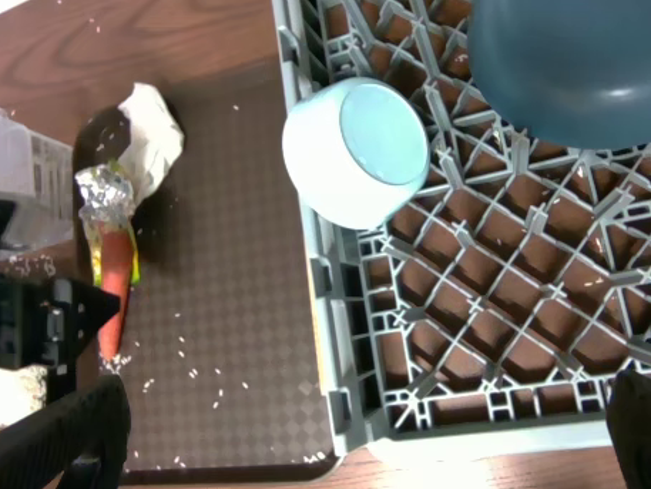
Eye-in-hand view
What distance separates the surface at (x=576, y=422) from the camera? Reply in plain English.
I'd estimate 326 millimeters.
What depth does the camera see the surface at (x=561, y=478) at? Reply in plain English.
345 millimeters or so.
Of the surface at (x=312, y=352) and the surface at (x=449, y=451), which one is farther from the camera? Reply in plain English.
The surface at (x=312, y=352), it's more distant.
